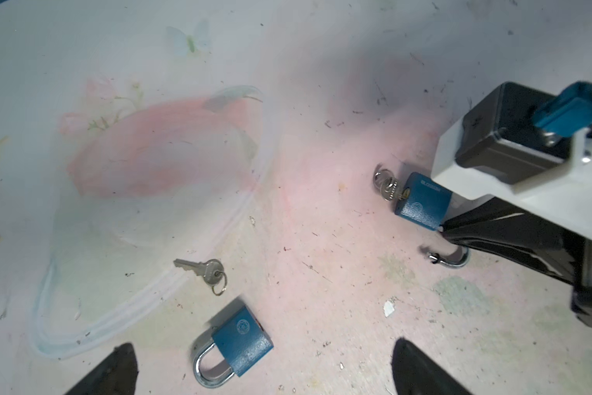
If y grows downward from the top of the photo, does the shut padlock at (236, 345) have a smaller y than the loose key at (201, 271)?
No
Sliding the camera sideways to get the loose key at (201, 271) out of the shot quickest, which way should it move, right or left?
Right
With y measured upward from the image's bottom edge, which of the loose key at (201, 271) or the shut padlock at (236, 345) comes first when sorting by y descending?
The loose key
